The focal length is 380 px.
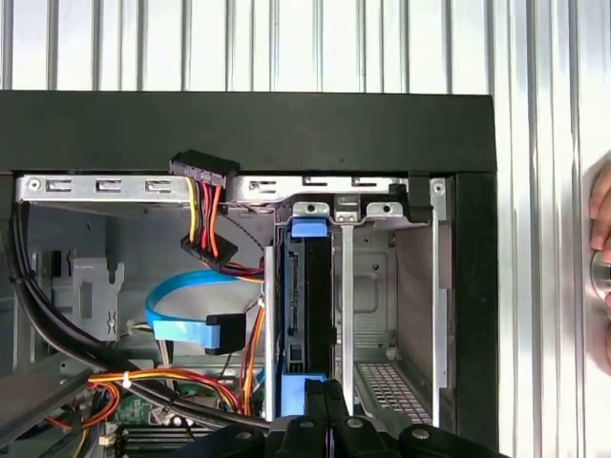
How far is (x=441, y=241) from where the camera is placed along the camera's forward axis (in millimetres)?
174

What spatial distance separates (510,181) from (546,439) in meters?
0.239

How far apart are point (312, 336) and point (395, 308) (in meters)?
0.169

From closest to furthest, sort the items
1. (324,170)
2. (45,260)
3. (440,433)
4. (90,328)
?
(440,433)
(324,170)
(90,328)
(45,260)

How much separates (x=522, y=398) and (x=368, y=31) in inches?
14.45

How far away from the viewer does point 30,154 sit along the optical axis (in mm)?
162

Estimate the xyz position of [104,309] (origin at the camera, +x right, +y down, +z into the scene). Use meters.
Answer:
(-0.147, 0.056, 0.274)

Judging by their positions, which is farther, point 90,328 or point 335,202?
point 90,328

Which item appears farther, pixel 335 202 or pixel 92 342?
pixel 92 342

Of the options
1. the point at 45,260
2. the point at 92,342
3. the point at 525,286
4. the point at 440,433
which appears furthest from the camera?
the point at 525,286

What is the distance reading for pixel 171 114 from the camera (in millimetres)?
163

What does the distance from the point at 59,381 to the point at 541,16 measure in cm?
50.6

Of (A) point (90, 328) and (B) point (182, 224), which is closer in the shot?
(A) point (90, 328)

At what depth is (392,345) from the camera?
0.333 metres

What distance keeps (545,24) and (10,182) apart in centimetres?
43.9

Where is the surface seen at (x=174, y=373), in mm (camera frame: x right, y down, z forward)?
(-84, 89, 239)

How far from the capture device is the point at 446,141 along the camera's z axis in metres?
0.166

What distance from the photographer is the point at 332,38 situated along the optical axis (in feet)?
1.135

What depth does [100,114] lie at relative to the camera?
163 mm

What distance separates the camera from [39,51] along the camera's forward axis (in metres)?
0.339

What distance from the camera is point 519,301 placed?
345 millimetres

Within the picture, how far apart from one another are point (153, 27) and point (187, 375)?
30.4 centimetres

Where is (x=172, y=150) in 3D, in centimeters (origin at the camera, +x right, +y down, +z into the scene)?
(-5.8, -3.6, 16.3)
